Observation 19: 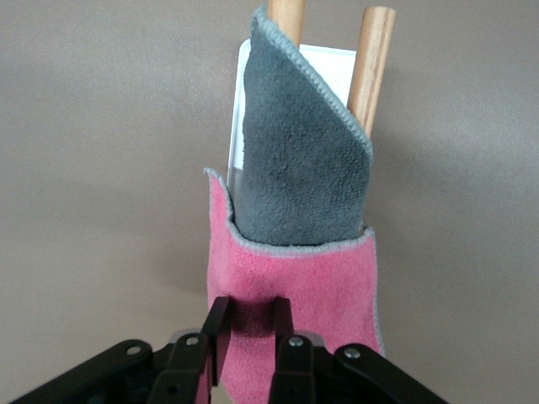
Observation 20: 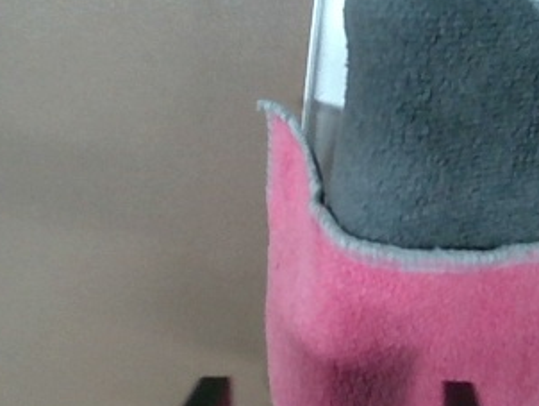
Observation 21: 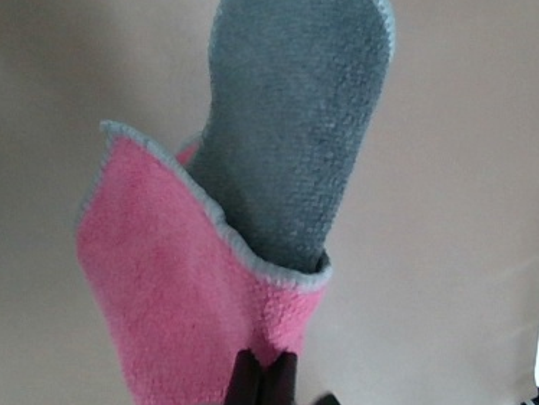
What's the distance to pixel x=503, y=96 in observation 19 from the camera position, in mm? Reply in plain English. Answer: The image puts pixel x=503, y=96 in observation 19 at a depth of 255 mm.
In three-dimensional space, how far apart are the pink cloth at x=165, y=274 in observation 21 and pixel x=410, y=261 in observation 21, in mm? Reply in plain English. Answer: The Euclidean distance from the pink cloth at x=165, y=274 in observation 21 to pixel x=410, y=261 in observation 21 measures 570 mm.
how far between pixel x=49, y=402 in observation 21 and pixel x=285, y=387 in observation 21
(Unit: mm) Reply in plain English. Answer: The actual distance between pixel x=49, y=402 in observation 21 and pixel x=285, y=387 in observation 21 is close to 564 mm.
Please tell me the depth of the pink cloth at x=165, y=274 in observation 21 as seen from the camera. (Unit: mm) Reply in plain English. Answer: The image puts the pink cloth at x=165, y=274 in observation 21 at a depth of 189 mm.
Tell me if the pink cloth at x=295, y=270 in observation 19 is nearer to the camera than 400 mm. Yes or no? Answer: yes
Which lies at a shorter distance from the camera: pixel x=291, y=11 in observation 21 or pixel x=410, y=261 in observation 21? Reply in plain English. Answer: Weighing pixel x=291, y=11 in observation 21 against pixel x=410, y=261 in observation 21 for camera distance, the nearer is pixel x=291, y=11 in observation 21.
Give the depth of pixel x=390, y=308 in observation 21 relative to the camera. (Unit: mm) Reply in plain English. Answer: The camera depth at pixel x=390, y=308 in observation 21 is 762 mm.
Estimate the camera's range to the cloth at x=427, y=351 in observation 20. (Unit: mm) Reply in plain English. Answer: The distance from the camera to the cloth at x=427, y=351 in observation 20 is 167 mm.
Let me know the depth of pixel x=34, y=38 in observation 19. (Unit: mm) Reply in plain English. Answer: Pixel x=34, y=38 in observation 19 is at a depth of 256 mm.
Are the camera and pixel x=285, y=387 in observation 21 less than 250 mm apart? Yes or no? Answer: yes
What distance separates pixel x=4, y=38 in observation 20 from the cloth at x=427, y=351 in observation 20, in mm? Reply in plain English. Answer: The estimated distance from the cloth at x=427, y=351 in observation 20 to pixel x=4, y=38 in observation 20 is 232 mm.
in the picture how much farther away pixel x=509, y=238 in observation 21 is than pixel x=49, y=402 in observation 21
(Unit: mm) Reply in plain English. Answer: Along the viewing axis, pixel x=509, y=238 in observation 21 lies beyond pixel x=49, y=402 in observation 21 by 147 mm.
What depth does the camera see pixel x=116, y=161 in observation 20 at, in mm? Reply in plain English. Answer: From where the picture was taken, pixel x=116, y=161 in observation 20 is about 315 mm away.
